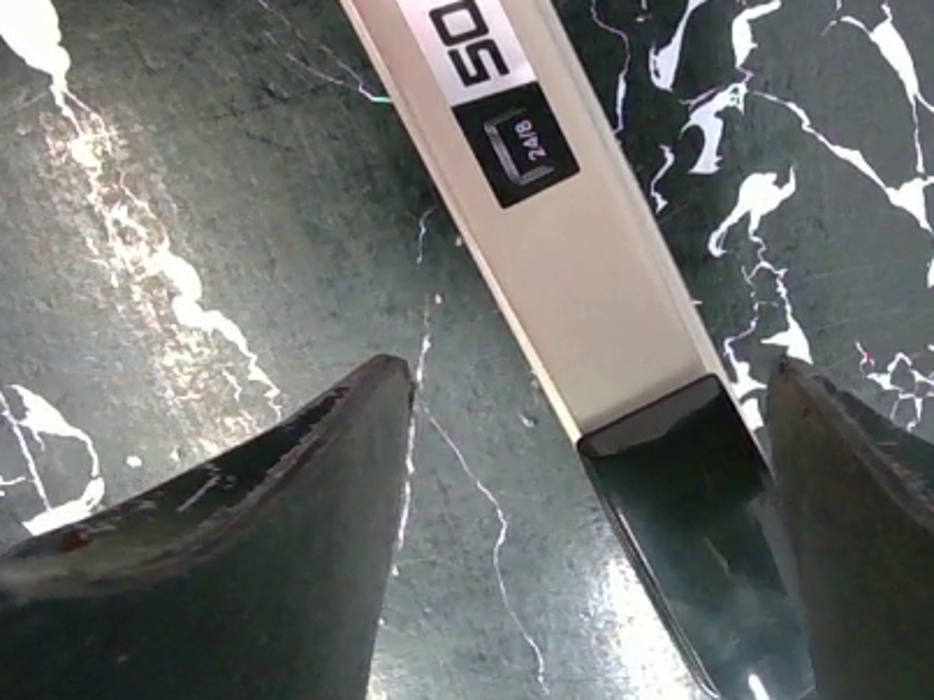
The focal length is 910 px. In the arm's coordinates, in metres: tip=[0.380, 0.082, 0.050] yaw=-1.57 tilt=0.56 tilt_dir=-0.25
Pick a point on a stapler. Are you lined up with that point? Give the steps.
Stapler: pixel (527, 200)
Spot straight below the gripper: (591, 387)
Error right in the image ≈ -0.009 m
Error up in the image ≈ 0.033 m
Image right, in the arm's axes = (cos(yaw), sin(yaw)) = (cos(-1.57), sin(-1.57)) = (0.001, -1.000)
Image up, in the arm's axes = (-sin(yaw), cos(yaw)) = (1.000, 0.001)
Move = error right × image right + error up × image up = -0.009 × (0.001, -1.000) + 0.033 × (1.000, 0.001) = (0.033, 0.009) m
New position = tip + move = (0.380, 0.082) + (0.033, 0.009) = (0.413, 0.091) m
Distance to move = √(0.033² + 0.009²) = 0.034 m
Lined up (within 0.02 m)? 0.034 ≥ 0.02, so no
